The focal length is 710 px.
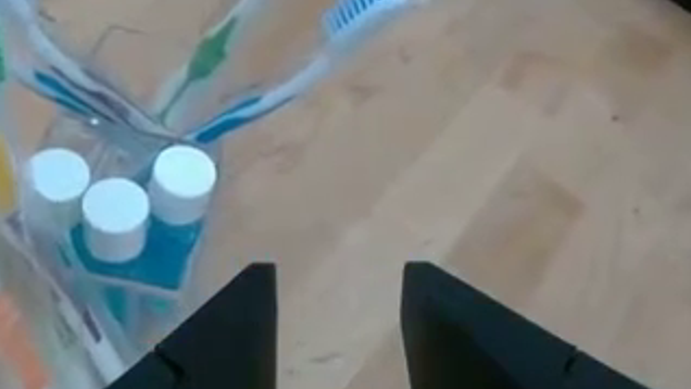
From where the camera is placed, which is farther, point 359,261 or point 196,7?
point 196,7

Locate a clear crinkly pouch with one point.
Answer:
(40,342)

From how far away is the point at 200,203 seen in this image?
24.6 centimetres

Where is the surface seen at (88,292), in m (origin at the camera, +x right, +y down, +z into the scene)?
(-0.082, 0.031, 0.218)

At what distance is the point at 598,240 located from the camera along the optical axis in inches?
16.70

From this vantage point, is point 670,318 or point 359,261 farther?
point 670,318

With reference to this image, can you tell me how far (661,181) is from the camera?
18.54 inches

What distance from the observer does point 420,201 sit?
0.401m

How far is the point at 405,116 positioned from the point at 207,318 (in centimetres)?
36.2

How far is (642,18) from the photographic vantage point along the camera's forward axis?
1.911 feet

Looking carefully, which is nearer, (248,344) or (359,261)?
(248,344)

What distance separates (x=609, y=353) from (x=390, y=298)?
0.389 ft

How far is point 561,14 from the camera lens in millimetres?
554

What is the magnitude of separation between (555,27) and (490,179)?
0.179m

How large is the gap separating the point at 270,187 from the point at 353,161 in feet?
0.179

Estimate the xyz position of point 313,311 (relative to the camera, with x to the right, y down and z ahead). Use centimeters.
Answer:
(-1.6, 5.6, 33.8)

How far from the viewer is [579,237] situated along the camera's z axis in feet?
1.380

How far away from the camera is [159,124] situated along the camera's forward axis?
279mm
